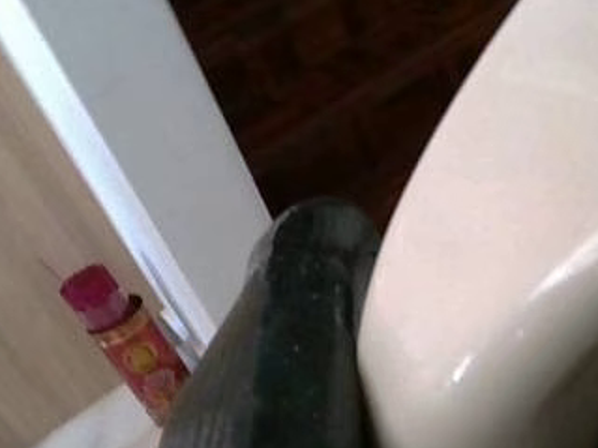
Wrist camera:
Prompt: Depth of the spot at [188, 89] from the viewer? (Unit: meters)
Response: approx. 0.961 m

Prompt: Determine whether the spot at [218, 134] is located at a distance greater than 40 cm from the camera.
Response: yes

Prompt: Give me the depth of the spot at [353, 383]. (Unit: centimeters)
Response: approx. 6.5 cm

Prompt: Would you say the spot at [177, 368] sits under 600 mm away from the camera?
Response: no

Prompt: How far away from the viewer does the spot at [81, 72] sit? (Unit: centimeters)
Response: approx. 90.8 cm

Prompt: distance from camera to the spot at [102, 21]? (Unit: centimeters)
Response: approx. 90.2 cm

